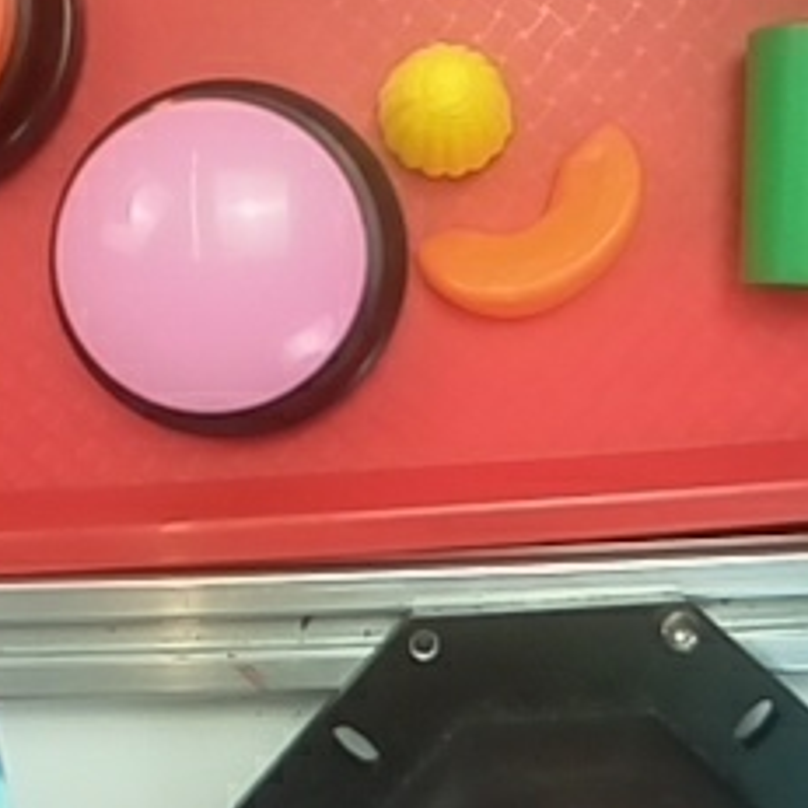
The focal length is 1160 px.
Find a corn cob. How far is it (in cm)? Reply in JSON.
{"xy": [449, 113], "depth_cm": 27.3}
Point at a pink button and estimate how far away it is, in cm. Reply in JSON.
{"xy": [225, 253], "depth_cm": 25.6}
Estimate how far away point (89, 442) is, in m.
0.285
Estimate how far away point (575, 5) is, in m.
0.293
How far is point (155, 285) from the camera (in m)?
0.255
